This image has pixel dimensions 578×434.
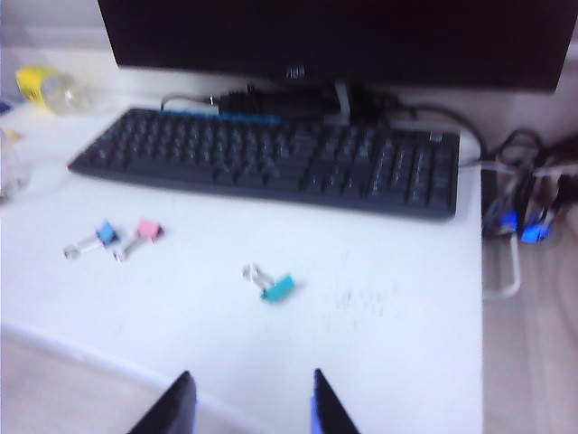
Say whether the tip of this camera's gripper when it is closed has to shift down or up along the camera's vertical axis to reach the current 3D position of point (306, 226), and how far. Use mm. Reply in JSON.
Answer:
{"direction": "up", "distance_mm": 27}

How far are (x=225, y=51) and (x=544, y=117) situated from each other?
0.41m

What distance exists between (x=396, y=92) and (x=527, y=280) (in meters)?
0.29

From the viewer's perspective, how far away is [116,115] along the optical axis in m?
0.65

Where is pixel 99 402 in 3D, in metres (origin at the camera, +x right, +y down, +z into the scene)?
(-0.153, 0.147, 0.325)

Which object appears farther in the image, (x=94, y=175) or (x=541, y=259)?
(x=94, y=175)

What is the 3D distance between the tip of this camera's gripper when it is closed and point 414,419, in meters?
0.19

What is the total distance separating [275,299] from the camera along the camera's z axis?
0.32 meters

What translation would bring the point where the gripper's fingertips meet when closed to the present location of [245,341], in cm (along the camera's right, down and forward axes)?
(-2.6, 5.3, 20.1)

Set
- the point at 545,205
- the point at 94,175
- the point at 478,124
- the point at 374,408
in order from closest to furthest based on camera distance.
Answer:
the point at 374,408
the point at 545,205
the point at 94,175
the point at 478,124

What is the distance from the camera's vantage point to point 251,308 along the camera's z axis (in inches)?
12.57

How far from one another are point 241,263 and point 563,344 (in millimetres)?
279

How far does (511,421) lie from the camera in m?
0.29

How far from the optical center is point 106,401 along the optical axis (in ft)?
1.06

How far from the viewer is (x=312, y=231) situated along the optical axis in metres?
0.39

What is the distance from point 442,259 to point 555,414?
0.14 m

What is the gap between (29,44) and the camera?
73.2 cm

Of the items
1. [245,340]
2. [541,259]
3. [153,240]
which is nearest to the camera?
[245,340]

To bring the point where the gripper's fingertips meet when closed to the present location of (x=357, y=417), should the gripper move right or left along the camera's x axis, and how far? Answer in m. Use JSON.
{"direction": "right", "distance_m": 0.047}

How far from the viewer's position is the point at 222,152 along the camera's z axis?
47.4cm

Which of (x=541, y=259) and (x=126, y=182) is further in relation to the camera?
(x=126, y=182)

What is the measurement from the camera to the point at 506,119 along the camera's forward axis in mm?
534

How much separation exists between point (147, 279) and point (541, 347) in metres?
0.34

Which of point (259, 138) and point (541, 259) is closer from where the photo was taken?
point (541, 259)

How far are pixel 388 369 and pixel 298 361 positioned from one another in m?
0.06

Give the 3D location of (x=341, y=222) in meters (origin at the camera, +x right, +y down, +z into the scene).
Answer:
(0.046, 0.007, 0.399)

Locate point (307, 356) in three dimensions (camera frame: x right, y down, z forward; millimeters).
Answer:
(9, 97, 283)
